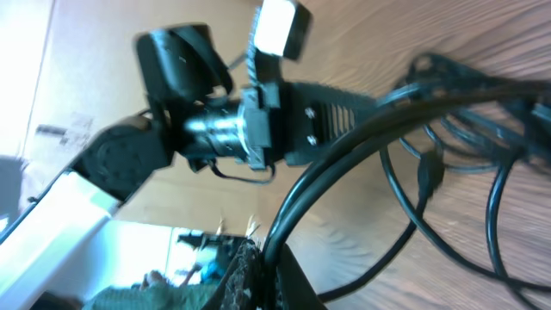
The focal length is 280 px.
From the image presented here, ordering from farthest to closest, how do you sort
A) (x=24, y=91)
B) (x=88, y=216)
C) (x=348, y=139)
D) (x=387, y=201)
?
(x=24, y=91), (x=387, y=201), (x=88, y=216), (x=348, y=139)

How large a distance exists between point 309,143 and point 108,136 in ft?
0.55

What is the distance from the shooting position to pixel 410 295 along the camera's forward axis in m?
0.31

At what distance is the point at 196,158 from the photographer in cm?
27.1

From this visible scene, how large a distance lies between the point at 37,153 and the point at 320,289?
76.4 centimetres

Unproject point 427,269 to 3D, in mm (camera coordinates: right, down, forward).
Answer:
(163, 122, 293)

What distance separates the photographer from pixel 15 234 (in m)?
0.24

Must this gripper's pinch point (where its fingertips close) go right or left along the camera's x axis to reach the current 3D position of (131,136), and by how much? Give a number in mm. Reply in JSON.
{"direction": "left", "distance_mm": 118}

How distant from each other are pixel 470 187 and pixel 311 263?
0.33 metres

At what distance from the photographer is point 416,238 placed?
31.2 centimetres

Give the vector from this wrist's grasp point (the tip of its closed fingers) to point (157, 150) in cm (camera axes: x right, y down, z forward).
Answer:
(-10.0, -3.8, 14.5)

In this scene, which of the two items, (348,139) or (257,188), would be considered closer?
(348,139)

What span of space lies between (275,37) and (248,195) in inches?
28.64

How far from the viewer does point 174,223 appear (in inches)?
32.45

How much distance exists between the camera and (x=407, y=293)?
31.0 cm

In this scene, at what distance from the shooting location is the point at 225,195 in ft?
2.86

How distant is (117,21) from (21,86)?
0.29 metres

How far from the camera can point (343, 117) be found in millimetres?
209

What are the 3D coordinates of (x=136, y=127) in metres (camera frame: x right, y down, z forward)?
(-0.116, -0.022, 0.237)

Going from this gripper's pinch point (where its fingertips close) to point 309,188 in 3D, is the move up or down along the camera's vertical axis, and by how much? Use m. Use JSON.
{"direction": "up", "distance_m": 0.025}

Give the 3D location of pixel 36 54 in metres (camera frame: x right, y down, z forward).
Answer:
(-0.597, -0.250, 0.699)

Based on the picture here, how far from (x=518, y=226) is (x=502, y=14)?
7.80 inches

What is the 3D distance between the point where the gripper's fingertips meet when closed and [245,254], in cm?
1.8

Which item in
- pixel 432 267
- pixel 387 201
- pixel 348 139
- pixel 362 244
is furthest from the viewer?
pixel 362 244

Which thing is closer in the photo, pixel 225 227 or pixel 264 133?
pixel 264 133

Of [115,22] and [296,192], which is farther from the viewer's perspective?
[115,22]

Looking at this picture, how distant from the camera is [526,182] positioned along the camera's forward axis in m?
0.22
